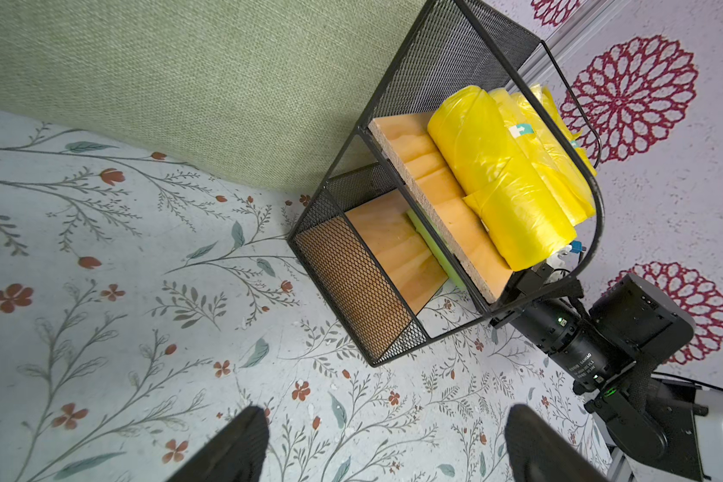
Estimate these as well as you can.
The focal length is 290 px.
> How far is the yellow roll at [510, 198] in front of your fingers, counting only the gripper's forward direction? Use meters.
0.141
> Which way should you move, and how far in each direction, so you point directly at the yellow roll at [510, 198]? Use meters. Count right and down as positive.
0.084, -0.029
